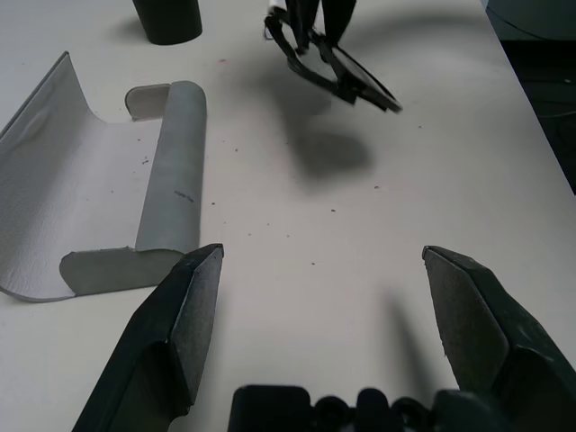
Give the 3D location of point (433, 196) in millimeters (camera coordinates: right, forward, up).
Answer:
(77, 186, 12)

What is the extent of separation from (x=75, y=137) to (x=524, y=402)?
0.842ft

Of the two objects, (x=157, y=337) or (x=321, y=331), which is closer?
(x=157, y=337)

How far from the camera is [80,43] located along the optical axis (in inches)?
15.07

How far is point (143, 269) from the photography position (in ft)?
0.502

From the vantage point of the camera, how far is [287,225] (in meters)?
0.180

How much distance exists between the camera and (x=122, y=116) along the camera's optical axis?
0.880ft

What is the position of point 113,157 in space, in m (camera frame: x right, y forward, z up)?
(-0.115, 0.231, 0.040)

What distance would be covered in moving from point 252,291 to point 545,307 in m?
0.120

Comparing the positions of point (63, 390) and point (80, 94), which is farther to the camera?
point (80, 94)

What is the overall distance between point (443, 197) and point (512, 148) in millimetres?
64

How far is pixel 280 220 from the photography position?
7.20 inches

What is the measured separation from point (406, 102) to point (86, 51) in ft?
1.081

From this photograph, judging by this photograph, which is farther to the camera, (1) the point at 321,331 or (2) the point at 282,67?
(2) the point at 282,67

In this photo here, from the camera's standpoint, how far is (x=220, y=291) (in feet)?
0.513

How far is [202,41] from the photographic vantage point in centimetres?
36.1

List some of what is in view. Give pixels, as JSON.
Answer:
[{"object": "black sunglasses", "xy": [337, 67]}]

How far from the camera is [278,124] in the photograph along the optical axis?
245mm
